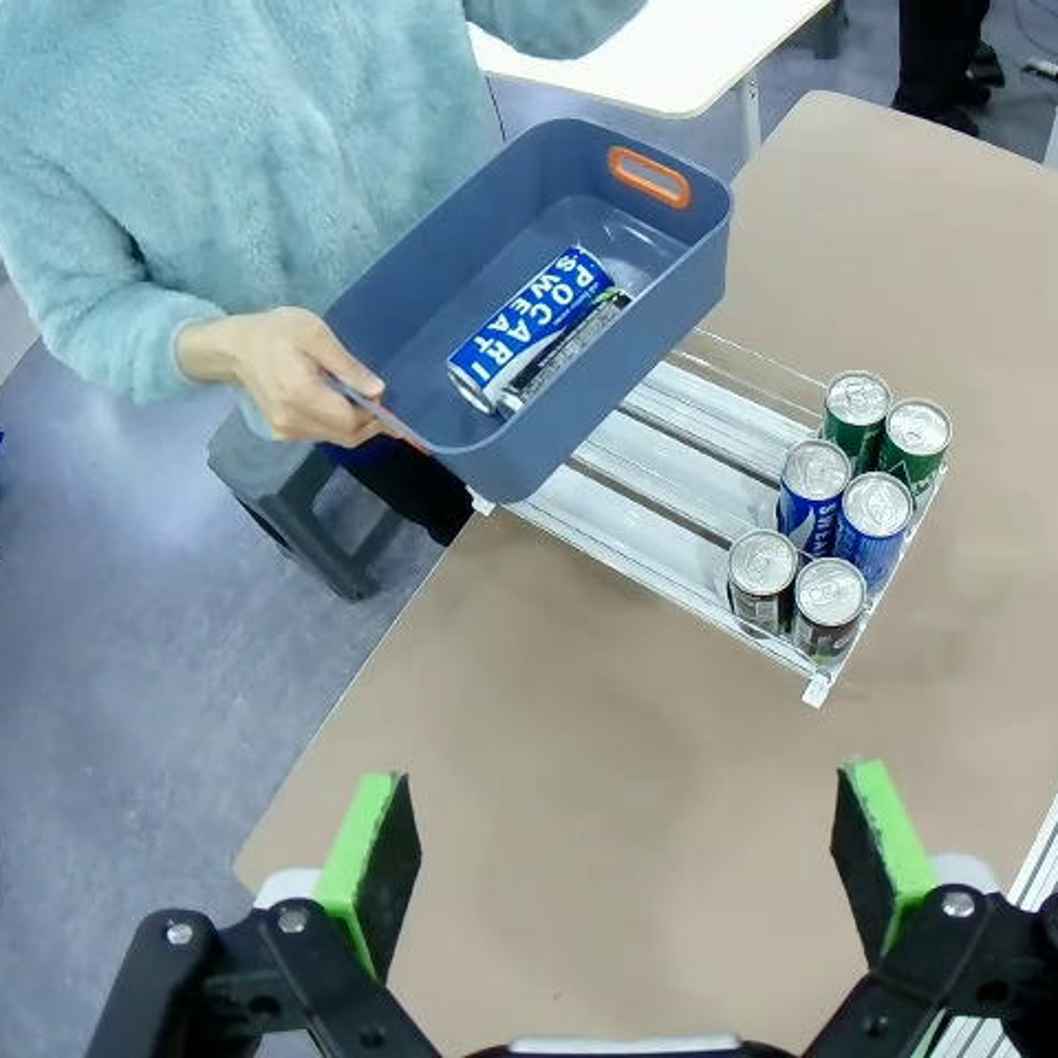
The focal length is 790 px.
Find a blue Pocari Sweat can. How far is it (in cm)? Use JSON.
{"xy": [563, 296], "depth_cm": 56.7}
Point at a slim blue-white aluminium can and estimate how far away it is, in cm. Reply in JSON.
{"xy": [876, 519], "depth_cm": 55.0}
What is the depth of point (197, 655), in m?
1.778
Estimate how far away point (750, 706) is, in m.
0.652
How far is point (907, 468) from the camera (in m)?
0.589
